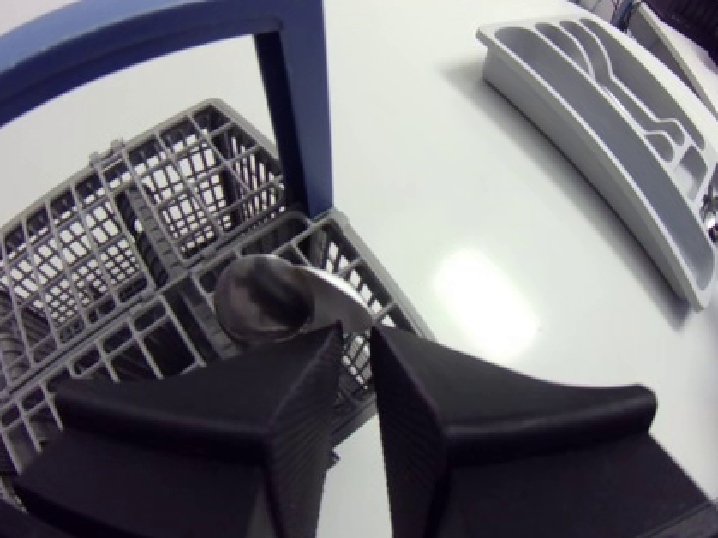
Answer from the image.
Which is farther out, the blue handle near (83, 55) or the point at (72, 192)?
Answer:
the point at (72, 192)
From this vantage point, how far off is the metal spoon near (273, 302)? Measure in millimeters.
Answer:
99mm
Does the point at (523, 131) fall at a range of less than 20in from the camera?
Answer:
yes
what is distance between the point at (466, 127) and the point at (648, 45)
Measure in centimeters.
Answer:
98.3cm
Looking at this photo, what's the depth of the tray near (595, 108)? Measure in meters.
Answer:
0.337m
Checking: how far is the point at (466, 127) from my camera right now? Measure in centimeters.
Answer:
33.7cm
